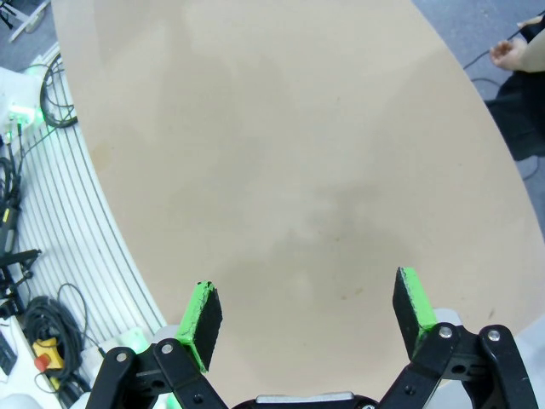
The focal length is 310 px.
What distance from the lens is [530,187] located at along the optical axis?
1.130 m

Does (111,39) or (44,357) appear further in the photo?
(44,357)

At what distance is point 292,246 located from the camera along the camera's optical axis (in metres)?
0.413

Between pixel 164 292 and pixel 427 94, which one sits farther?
pixel 164 292

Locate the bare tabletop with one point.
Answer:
[280, 170]

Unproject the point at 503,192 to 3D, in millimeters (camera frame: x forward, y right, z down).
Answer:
(369, 346, -26)

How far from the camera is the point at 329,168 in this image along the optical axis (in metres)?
0.406

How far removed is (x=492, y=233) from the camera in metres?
0.373

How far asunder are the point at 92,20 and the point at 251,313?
631mm

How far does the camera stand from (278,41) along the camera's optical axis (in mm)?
413

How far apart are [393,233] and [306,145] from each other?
0.170 m

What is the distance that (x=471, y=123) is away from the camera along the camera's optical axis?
37.6 cm

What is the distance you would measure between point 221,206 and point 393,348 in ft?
1.066

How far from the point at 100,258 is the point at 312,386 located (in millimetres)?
517

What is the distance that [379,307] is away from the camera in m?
0.397

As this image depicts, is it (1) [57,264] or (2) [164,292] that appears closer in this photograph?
(2) [164,292]

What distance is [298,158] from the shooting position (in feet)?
1.349

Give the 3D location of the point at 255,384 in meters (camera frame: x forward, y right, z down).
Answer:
(0.421, -0.028, 0.269)
